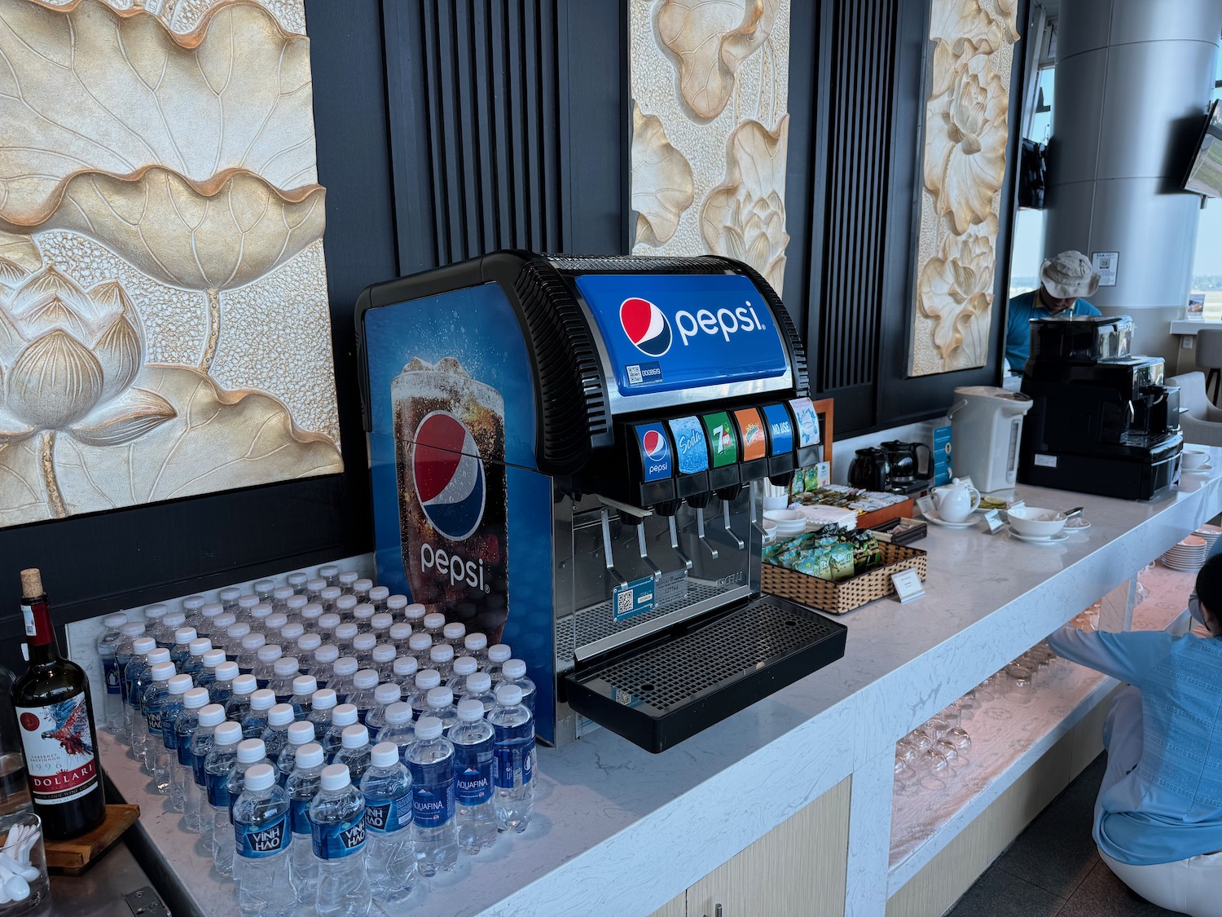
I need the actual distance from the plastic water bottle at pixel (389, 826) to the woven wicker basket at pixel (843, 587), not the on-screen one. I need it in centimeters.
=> About 111.0 centimeters.
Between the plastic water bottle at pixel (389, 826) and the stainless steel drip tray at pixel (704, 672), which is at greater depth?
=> The more distant is the stainless steel drip tray.
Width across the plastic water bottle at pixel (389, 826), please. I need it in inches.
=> Around 2.2 inches, I'd say.
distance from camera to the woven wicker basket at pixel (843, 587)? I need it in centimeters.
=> Roughly 211.2 centimeters from the viewpoint.
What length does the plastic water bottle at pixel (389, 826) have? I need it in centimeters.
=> It's about 19.6 centimeters long.
